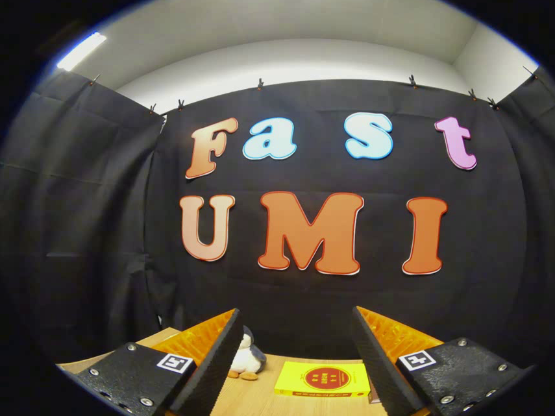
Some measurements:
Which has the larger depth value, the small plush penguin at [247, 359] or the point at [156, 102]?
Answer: the point at [156, 102]
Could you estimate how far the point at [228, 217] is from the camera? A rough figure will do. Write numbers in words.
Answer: eighty-seven centimetres
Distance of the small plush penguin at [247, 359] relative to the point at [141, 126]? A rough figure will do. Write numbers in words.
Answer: one hundred fifty-one centimetres
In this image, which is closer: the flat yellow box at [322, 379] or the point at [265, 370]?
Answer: the flat yellow box at [322, 379]
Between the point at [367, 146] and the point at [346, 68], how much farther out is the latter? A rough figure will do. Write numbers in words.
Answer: thirteen centimetres
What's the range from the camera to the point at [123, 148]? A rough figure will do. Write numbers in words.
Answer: ninety-seven centimetres
